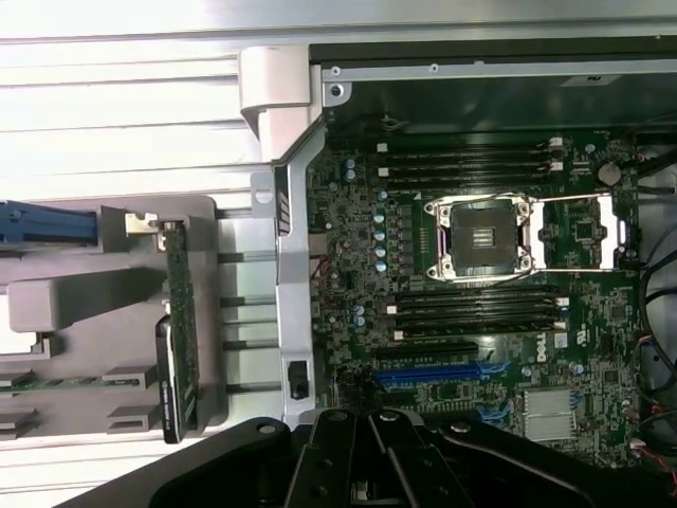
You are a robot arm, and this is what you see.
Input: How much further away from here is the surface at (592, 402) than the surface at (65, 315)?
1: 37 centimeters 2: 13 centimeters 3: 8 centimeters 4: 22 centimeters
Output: 2
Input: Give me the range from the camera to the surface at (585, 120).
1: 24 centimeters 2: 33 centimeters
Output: 2
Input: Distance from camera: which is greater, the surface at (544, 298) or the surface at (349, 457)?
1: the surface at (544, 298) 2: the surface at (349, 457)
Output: 1
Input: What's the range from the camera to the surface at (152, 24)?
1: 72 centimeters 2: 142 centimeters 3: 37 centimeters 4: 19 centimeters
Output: 3
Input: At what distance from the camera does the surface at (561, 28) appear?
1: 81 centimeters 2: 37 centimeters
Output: 2
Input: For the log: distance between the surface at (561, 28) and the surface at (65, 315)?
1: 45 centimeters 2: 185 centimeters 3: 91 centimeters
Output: 1
